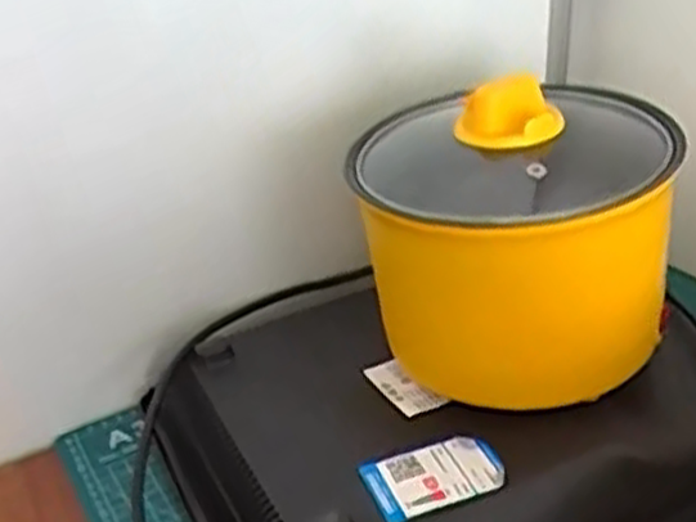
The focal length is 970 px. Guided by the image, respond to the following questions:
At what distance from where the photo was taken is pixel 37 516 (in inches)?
22.66

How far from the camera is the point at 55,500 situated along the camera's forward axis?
592mm

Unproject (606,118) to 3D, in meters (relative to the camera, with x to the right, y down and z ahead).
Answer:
(0.145, -0.080, 0.547)

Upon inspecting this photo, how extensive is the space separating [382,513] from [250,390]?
165 mm

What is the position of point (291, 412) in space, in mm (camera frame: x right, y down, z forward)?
(-35, 94, 606)

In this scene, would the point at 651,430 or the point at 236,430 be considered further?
the point at 236,430

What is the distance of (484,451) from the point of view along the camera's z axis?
49.0cm

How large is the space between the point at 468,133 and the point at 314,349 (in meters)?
0.194

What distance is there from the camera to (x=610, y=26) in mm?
737

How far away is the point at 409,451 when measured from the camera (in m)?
0.505

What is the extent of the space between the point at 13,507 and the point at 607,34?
21.02 inches

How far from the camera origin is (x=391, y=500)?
1.538ft

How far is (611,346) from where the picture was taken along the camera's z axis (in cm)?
49.8

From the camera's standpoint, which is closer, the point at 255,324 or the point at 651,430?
the point at 651,430

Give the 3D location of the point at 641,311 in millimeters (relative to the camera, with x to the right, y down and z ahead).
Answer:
(149, 26, 496)

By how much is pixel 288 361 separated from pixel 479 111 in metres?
0.211

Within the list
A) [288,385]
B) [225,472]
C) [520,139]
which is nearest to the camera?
[520,139]

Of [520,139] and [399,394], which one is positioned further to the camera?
[399,394]

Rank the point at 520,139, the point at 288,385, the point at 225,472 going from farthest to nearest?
the point at 288,385 > the point at 225,472 > the point at 520,139

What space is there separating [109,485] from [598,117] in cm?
36.3

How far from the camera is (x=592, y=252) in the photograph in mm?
458

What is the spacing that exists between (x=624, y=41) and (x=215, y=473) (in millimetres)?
451

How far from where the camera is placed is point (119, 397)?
68.2cm
